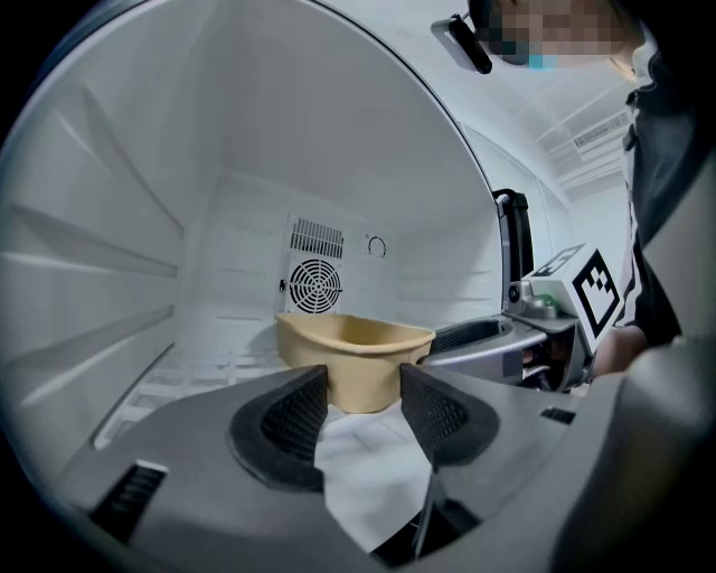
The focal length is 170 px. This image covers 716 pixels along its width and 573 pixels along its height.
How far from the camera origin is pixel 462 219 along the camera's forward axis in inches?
9.56

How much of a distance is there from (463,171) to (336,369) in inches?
9.31

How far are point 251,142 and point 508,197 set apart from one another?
1.189 feet

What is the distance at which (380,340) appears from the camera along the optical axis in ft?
0.540

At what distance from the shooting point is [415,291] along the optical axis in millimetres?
315

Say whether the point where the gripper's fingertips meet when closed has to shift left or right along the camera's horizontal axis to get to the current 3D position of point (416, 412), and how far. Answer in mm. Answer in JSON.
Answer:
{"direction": "right", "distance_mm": 22}

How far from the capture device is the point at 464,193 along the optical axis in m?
0.191

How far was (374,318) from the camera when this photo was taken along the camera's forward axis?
32.4 centimetres

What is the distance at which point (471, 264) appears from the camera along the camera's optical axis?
23.7 cm

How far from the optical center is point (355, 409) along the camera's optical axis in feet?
0.308

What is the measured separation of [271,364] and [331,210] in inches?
10.03

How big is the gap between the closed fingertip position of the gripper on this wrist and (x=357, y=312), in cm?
19.1

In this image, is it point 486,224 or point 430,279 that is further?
point 430,279

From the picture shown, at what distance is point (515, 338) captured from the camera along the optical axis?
96 mm

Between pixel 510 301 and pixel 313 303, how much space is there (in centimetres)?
24.5

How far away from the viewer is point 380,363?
0.093 meters

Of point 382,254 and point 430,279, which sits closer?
point 430,279

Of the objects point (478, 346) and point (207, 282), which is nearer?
point (478, 346)

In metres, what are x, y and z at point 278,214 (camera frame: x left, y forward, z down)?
(0.117, 0.214, -0.101)

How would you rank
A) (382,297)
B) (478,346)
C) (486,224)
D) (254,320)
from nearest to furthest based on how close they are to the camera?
(478,346), (254,320), (486,224), (382,297)

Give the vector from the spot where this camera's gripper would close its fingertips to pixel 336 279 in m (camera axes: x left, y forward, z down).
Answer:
(0.048, 0.157, -0.064)

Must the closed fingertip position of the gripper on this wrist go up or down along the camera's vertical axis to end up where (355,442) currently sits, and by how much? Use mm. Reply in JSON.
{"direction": "down", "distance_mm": 218}

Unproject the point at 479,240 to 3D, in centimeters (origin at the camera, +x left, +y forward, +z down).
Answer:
(-18.5, 22.9, -7.2)

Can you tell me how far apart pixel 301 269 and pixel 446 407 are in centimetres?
22.4

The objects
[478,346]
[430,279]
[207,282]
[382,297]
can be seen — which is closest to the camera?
[478,346]

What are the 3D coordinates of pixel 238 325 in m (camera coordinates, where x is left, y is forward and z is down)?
(0.155, 0.184, 0.050)

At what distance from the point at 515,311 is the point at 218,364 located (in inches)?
13.59
